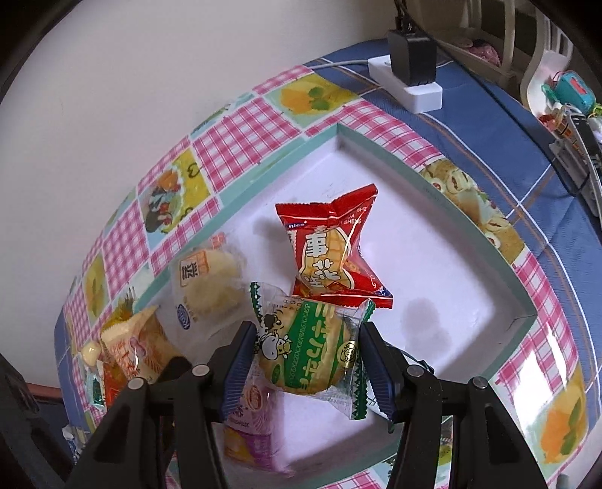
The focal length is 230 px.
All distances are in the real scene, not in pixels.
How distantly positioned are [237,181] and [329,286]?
17.5 centimetres

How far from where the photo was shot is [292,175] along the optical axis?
20.9 cm

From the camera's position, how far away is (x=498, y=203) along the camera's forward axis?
149 millimetres

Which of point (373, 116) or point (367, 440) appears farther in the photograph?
point (373, 116)

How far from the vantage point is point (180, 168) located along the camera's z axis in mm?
278

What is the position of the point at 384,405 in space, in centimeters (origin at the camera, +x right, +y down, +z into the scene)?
(2.9, 5.1, 7.0)

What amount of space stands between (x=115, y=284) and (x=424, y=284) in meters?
0.405

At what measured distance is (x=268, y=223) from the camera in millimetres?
209

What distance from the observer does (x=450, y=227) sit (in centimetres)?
14.8

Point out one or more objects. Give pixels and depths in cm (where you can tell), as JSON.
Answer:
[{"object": "crumpled red packet", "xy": [331, 248], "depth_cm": 12.7}, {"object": "green-and-clear biscuit packet", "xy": [312, 350]}, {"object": "pink-purple packet", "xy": [256, 432], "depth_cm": 12.5}, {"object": "pale bun", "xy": [205, 289], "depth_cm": 14.7}]

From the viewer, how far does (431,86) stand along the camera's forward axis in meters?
0.174

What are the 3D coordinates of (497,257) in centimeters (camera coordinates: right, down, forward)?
(13.1, -0.5, 11.8)

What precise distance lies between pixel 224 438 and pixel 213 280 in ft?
0.391

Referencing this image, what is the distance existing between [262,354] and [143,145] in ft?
1.240

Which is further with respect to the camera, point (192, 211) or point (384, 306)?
point (192, 211)

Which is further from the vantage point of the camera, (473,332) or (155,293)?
(155,293)

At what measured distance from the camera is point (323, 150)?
0.205 m

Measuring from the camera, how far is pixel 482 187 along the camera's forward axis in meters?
0.157
